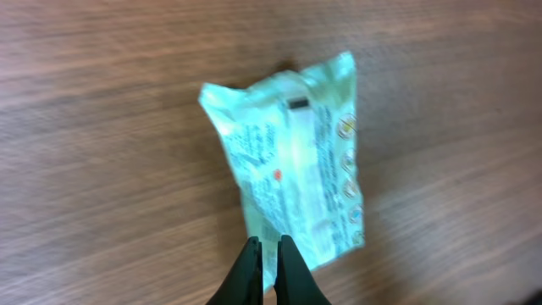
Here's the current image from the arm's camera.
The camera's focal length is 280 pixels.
Input: Is the point at column 448, row 250 more distant from the camera than 460 mm? Return a boolean.
Output: False
Input: Let me check the distance from the point at column 120, row 190 to the point at column 495, row 38. A rough figure will do.
Output: 290 mm.
Input: Between the point at column 495, row 38 and the point at column 140, row 125, which is at greater depth?
Output: The point at column 495, row 38.
Input: Need to know if the point at column 120, row 190 is further from the camera than the point at column 511, row 239. Return a boolean.
Output: False
Input: Where along the depth axis is the point at column 507, row 110, counting from the camera? A rough figure will do.
Output: 246 mm.
